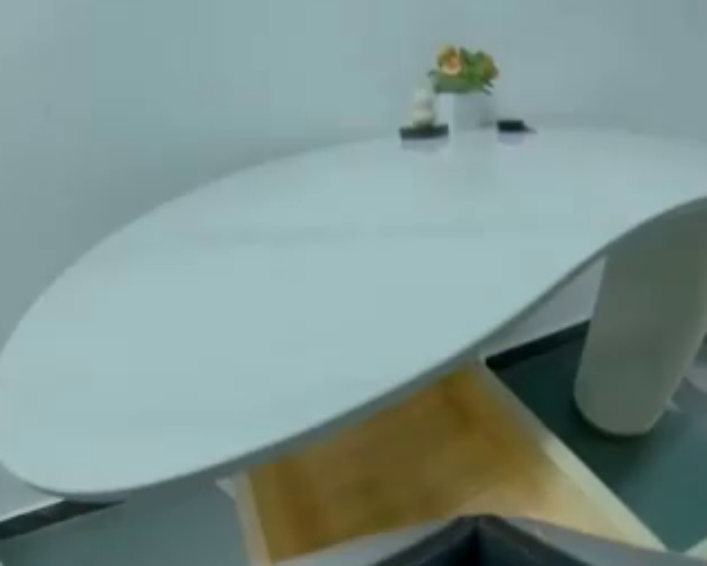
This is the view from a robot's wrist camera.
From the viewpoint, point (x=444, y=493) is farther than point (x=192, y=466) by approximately 165 mm.
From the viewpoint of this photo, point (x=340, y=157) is 486 mm away.
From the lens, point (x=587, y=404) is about 762 mm away.
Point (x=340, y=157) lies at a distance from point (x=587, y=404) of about 903 mm.
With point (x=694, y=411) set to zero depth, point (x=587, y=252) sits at -541 mm.
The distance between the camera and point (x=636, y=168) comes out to 296 mm.
